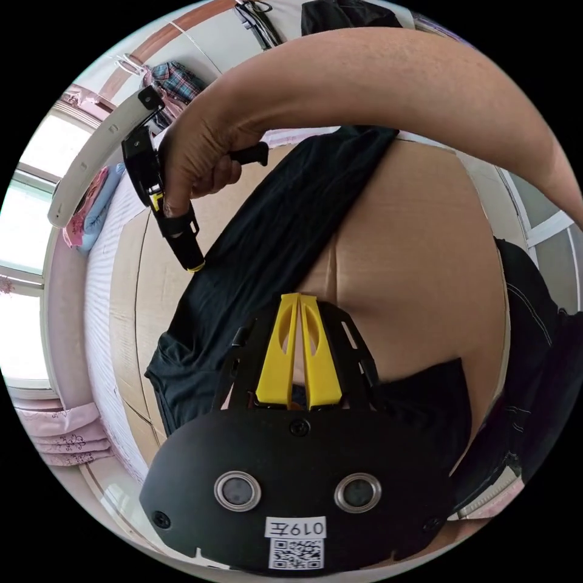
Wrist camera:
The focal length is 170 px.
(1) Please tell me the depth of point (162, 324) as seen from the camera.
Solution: 14.8 inches from the camera.
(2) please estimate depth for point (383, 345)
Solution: It's 8.8 inches away.
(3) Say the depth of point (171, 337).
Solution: Depth: 13.6 inches.
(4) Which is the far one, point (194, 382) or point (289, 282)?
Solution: Point (194, 382), it's more distant.
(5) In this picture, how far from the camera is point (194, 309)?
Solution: Looks like 12.6 inches.
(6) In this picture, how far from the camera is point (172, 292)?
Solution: Depth: 14.5 inches.
